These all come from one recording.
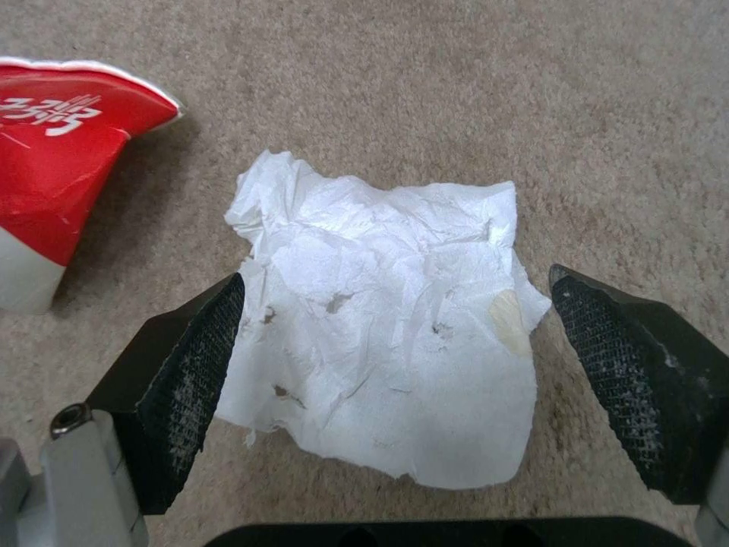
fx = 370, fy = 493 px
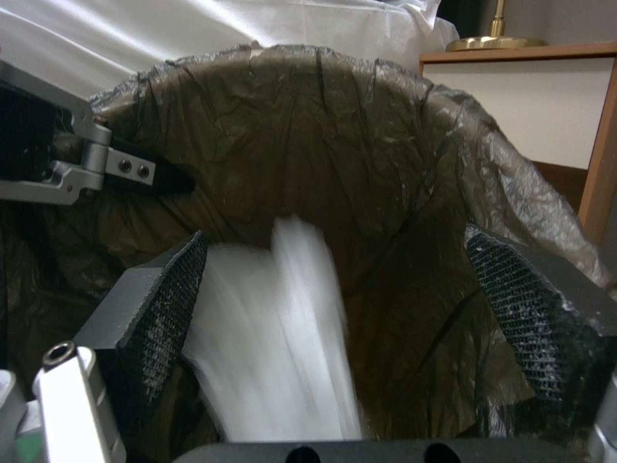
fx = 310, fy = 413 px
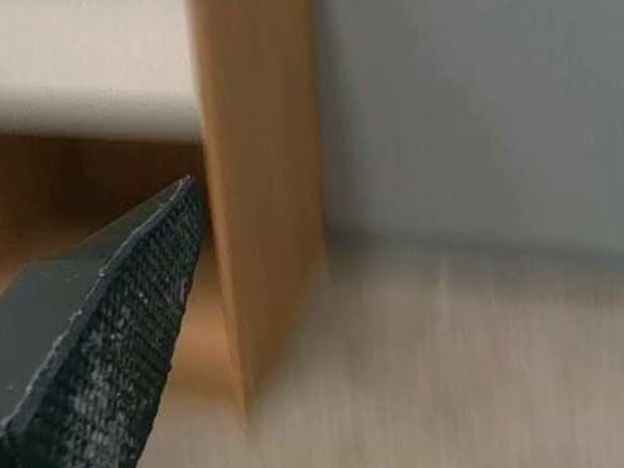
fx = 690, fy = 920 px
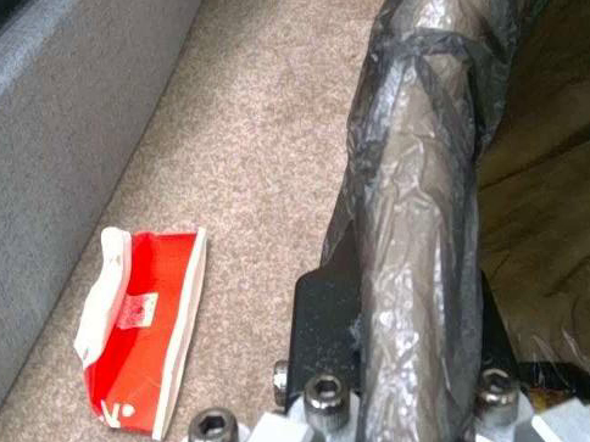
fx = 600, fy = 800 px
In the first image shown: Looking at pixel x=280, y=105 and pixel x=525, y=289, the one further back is pixel x=280, y=105.
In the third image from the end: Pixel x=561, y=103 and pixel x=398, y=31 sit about 36.1 cm from each other.
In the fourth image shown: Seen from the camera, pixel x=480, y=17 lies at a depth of 12.5 cm.
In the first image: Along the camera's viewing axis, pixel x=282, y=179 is 16.2 cm out.
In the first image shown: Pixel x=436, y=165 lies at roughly 19.8 cm from the camera.
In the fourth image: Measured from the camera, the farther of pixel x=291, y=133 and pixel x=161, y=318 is pixel x=291, y=133.
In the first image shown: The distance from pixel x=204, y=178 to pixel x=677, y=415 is 19.9 cm.
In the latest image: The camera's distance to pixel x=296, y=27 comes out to 77.8 cm.
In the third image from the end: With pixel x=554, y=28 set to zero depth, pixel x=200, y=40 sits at -25.3 cm.
